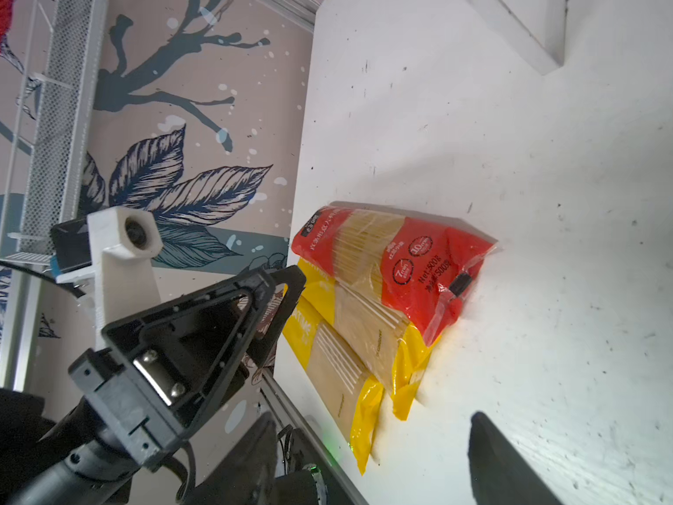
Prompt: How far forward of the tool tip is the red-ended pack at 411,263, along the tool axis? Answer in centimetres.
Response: 14.6 cm along the approach axis.

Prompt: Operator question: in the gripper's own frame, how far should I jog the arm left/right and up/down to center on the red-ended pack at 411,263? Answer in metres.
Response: Move 0.033 m right and 0.022 m down.

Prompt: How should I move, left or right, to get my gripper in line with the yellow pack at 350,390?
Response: Easy: left.

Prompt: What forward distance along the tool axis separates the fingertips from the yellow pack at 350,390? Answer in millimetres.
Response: The yellow pack at 350,390 is 160 mm ahead.

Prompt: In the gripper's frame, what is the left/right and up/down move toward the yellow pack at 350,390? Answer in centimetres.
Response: It's 2.2 cm left and 17.3 cm down in the gripper's frame.

